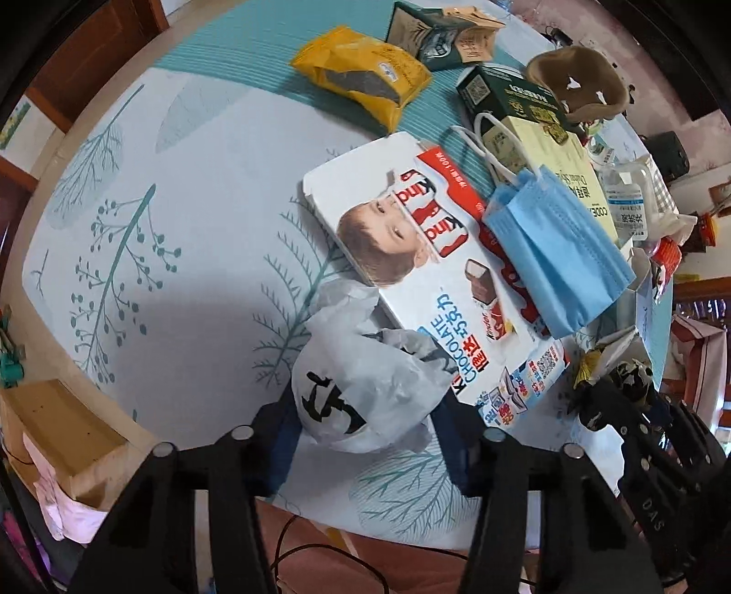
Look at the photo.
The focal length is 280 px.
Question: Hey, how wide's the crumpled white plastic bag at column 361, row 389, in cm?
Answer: 4.7

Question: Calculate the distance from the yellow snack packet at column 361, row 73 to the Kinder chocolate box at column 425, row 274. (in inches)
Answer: 4.5

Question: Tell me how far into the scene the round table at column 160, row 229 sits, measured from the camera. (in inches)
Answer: 4.7

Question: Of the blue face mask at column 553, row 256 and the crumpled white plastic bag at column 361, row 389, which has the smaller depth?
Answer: crumpled white plastic bag

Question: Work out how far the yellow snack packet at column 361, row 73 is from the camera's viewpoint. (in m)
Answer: 0.111

